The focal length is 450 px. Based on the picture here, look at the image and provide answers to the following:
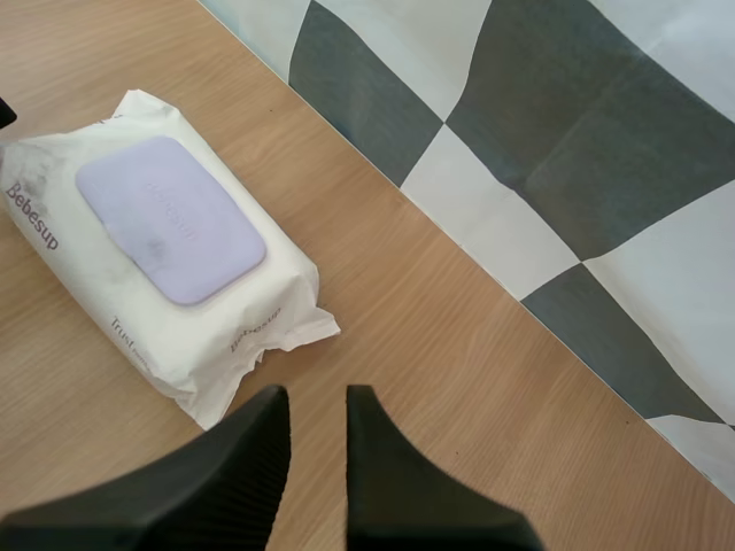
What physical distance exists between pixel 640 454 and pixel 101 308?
43.8 centimetres

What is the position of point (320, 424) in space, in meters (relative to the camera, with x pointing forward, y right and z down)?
(0.320, -0.035, 0.104)

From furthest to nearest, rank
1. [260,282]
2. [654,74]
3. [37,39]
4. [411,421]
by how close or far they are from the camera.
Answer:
[37,39], [411,421], [260,282], [654,74]

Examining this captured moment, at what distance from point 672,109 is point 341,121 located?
0.934ft

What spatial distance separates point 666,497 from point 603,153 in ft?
1.026

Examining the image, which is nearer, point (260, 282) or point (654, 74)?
point (654, 74)

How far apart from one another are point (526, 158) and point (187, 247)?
0.768 feet

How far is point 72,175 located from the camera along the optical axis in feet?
0.866

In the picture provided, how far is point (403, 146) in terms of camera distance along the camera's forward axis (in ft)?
1.308

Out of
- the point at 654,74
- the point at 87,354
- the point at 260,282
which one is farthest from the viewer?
the point at 87,354

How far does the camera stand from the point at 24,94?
1.155ft

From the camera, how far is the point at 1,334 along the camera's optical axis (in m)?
0.283

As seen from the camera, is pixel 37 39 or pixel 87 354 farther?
pixel 37 39

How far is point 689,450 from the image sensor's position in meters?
0.390

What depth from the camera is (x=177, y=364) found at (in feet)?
0.804

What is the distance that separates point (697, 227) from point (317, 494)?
0.938ft

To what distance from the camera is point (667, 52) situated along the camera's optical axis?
0.200 metres

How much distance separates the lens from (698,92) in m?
0.202

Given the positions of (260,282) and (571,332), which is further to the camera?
(571,332)

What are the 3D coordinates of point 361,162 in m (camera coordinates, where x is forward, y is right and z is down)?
(0.427, -0.009, -0.113)

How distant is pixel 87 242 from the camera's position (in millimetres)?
255

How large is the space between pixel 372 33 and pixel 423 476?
364 mm

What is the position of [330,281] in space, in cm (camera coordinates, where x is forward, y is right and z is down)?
(36.7, -3.3, 0.1)
